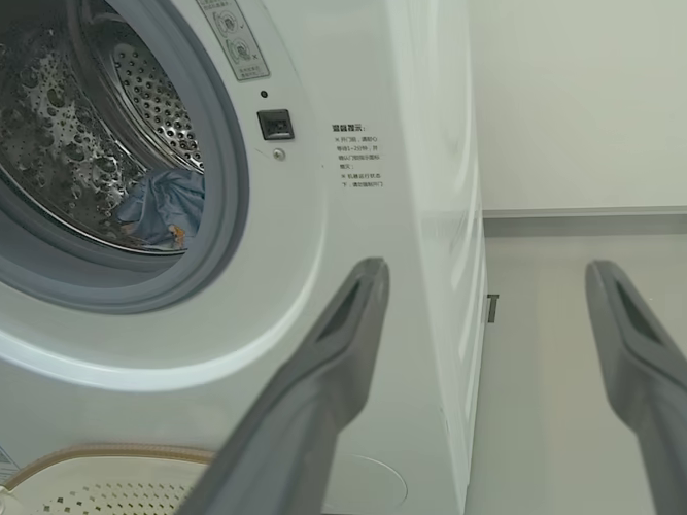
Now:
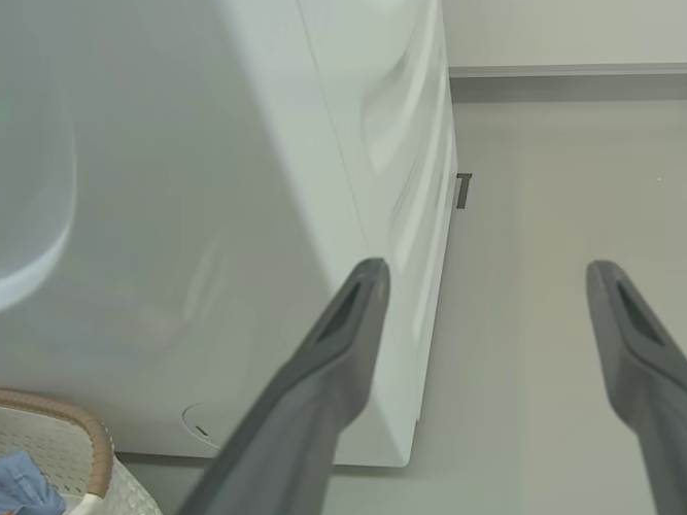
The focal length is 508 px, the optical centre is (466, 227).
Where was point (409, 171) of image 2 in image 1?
[465, 292]
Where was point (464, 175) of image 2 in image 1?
[492, 296]
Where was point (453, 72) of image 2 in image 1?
[485, 215]
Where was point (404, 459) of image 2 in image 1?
[459, 513]
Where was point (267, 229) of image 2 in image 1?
[406, 323]
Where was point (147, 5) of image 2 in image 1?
[378, 213]
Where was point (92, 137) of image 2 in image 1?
[326, 272]
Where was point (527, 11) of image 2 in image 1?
[540, 169]
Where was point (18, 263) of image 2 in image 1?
[231, 347]
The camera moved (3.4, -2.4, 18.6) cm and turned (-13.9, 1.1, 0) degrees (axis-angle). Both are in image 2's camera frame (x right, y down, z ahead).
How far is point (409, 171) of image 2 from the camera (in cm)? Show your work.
Match in image 1: (465, 292)
Lens distortion: small
With the camera's turn undone = (465, 292) rotated by (13.9, -1.1, 0) degrees = (455, 168)
Shift in x = 455 - 409 = 46 px
Pixels from centre = 455 - 466 = -11 px
Depth = (focal length · move right - pixels from centre · move ahead) / shift = (508 · 3.4 - (-11) · 18.6) / 46 = (1727.2 - (-204.6)) / 46 = 1931.8 / 46 = 42.0 cm
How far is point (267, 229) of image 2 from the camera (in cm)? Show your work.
Match in image 1: (406, 323)
Lens distortion: small
With the camera's turn undone = (406, 323) rotated by (13.9, -1.1, 0) degrees = (397, 199)
Shift in x = 397 - 267 = 130 px
Pixels from centre = 397 - 466 = -69 px
Depth = (focal length · move right - pixels from centre · move ahead) / shift = (508 · 3.4 - (-69) · 18.6) / 130 = (1727.2 - (-1283.4)) / 130 = 3010.6 / 130 = 23.2 cm
